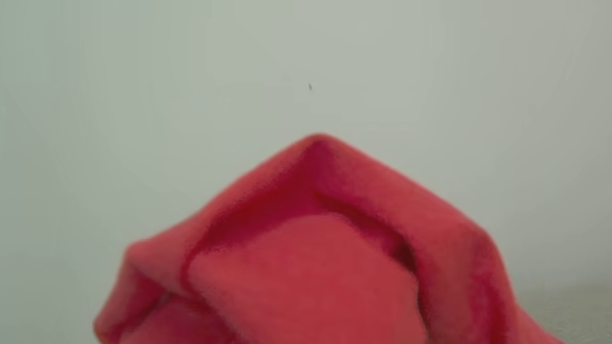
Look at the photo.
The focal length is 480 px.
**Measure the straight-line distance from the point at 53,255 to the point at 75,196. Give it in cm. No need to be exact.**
10 centimetres

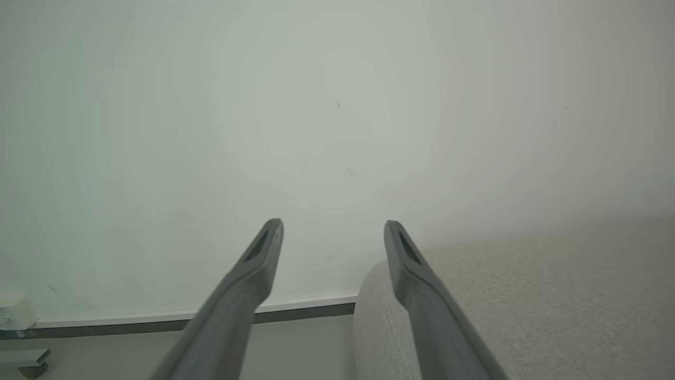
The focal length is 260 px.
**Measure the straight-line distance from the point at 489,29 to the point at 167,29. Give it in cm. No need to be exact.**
68 centimetres

